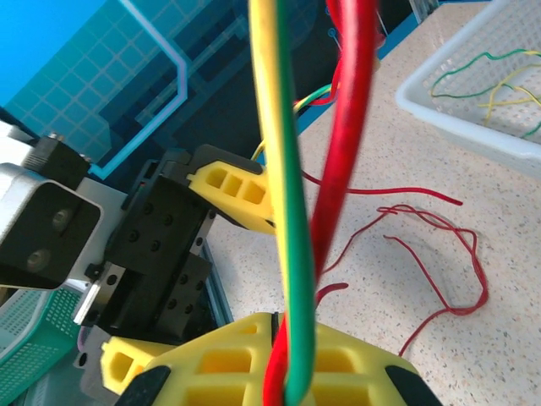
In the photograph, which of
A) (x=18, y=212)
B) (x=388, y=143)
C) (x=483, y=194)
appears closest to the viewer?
(x=18, y=212)

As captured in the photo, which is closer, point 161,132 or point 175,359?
point 175,359

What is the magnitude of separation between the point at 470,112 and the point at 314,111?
35.9 cm

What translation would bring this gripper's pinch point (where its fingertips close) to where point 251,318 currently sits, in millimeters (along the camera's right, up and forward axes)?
(-7, 6, -8)

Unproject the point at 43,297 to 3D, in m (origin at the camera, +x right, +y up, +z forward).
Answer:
(-0.482, -0.192, 0.691)

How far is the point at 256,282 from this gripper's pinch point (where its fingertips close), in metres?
0.44

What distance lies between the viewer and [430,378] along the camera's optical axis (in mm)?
310

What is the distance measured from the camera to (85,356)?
16.2cm

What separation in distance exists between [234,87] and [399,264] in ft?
1.63

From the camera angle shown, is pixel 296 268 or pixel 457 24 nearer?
pixel 296 268

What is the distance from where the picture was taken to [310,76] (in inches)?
29.35

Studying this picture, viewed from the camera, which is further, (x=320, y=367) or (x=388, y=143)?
(x=388, y=143)

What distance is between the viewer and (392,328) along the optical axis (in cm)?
35.8

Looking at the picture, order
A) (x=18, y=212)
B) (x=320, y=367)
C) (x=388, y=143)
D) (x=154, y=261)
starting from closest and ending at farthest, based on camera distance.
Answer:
1. (x=320, y=367)
2. (x=18, y=212)
3. (x=154, y=261)
4. (x=388, y=143)

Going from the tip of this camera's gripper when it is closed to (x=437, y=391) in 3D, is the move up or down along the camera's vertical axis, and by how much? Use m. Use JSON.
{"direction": "down", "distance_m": 0.135}

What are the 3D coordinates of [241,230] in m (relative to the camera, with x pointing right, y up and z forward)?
(-0.058, -0.046, 0.632)

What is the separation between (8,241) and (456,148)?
0.49 metres

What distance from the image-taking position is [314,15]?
68.6 cm

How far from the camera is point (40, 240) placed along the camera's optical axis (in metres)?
0.13

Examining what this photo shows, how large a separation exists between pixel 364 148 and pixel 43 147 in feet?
1.66

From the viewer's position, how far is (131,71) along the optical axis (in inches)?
24.40

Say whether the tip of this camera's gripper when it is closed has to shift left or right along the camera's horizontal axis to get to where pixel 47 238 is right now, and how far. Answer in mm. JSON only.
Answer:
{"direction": "left", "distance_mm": 93}

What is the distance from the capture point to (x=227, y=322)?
512 millimetres

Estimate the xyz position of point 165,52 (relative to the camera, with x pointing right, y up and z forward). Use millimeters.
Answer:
(-202, 293, 624)

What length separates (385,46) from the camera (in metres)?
0.75

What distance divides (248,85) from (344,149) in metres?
0.71

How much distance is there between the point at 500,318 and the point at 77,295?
822mm
